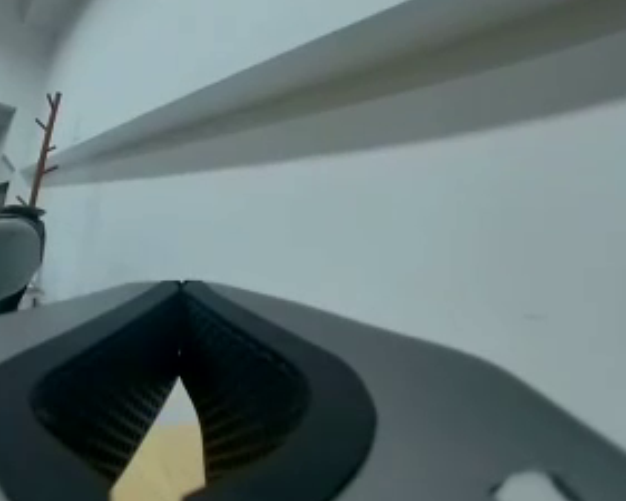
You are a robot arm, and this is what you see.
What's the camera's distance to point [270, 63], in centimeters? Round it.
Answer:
55 cm
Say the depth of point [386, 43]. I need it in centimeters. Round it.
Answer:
50 cm
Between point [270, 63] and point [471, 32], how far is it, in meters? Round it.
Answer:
0.35 m
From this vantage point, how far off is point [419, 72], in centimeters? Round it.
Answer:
55 cm
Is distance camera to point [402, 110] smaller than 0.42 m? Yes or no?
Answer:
no
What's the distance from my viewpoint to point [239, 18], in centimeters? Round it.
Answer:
59 cm
